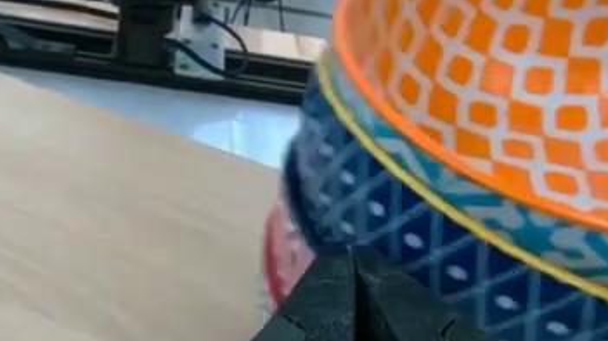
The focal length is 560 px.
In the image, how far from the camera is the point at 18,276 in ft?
0.693

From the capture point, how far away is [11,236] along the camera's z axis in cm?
22.5

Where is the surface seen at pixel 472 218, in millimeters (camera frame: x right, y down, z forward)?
(28, 8, 95)

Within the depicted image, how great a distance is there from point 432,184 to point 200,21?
0.592 m

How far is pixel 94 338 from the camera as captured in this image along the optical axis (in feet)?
0.649

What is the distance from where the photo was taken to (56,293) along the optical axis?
0.686ft

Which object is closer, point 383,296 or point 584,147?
point 383,296

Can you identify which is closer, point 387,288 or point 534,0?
point 387,288

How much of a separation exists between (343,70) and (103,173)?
189mm

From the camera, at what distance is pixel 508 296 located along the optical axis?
0.095 m

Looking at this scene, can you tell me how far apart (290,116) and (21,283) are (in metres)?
0.472

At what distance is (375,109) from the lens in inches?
4.00

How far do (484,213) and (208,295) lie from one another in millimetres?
155

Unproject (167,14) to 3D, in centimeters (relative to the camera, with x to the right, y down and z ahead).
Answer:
(-15.0, -17.1, 61.0)

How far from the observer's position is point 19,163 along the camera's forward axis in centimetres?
26.0

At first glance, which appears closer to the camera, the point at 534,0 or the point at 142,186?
the point at 534,0

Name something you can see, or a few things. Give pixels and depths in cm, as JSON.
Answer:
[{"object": "blue-white bowl", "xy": [482, 265], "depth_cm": 9.5}, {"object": "red-white bowl", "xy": [278, 265], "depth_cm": 13.1}]

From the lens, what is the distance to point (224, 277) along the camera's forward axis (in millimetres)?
234
